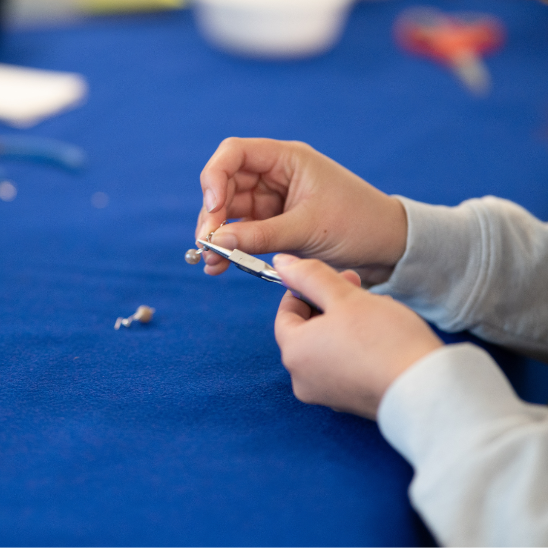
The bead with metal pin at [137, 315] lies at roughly 45.5 centimeters from the camera.
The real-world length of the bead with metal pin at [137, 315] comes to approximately 2.4 centimeters.
